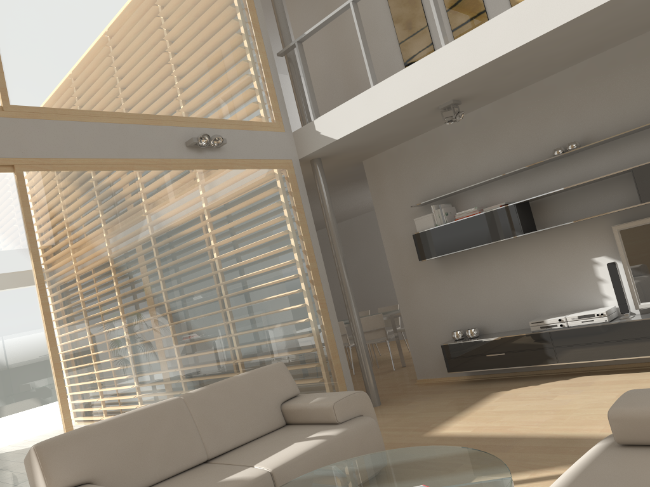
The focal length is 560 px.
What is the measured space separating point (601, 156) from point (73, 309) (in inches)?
176

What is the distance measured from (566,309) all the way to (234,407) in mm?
3270

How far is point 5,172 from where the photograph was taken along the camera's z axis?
12.9ft

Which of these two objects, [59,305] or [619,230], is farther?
[619,230]

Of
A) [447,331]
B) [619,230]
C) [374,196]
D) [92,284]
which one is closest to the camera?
[92,284]

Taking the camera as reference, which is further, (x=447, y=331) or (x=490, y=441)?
(x=447, y=331)

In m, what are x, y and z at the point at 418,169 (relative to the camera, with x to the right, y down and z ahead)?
(1.04, -0.82, 6.22)

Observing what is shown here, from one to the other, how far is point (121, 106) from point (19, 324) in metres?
1.93

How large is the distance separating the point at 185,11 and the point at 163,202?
1973 millimetres

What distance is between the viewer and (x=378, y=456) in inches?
115

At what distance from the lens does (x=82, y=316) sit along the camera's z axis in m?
4.05

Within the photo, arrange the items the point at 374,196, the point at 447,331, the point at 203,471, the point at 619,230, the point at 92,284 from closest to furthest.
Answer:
the point at 203,471 < the point at 92,284 < the point at 619,230 < the point at 447,331 < the point at 374,196

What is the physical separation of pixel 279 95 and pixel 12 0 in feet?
8.42

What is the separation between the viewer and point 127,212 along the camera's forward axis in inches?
176

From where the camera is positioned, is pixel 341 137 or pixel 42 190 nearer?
pixel 42 190

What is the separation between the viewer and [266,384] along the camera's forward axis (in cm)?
397

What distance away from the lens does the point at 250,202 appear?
17.6ft

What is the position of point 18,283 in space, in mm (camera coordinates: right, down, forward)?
(-2088, 274, 3830)

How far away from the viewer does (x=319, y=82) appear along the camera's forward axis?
23.4 feet

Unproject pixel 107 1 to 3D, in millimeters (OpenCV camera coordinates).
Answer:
(-1852, -2063, 4795)

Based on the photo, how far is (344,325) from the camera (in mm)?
8746

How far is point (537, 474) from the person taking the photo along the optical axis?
314 cm

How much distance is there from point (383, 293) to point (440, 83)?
737cm
